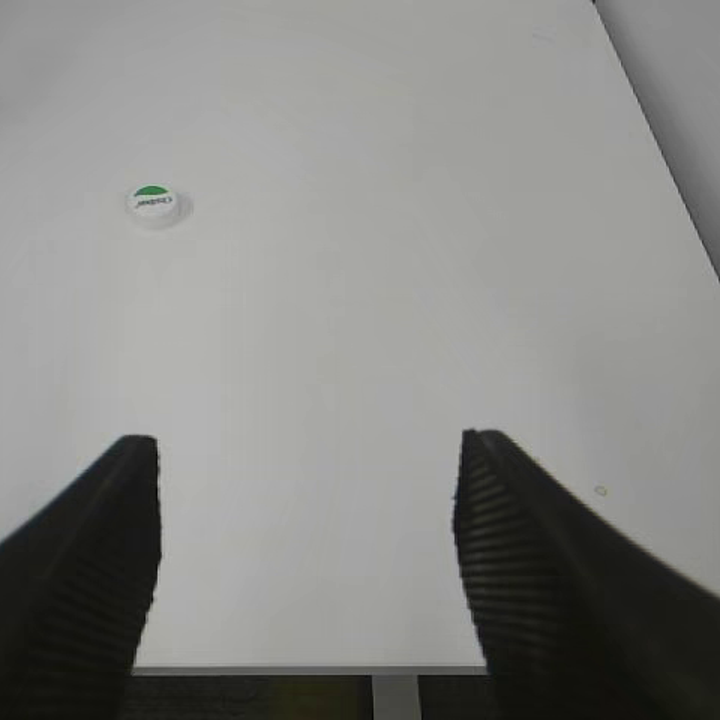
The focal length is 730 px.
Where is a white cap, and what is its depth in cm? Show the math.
Position in the image: (152, 203)
Endpoints: (126, 207), (180, 207)
Size in pixels = 180 - 126 = 54 px
True size ~ 3.5 cm
Depth = focal length * true size / size in pixels = 730 * 3.5 / 54 = 47.3 cm
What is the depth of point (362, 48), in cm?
65.8
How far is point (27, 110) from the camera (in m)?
0.569
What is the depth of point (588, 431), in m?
0.418
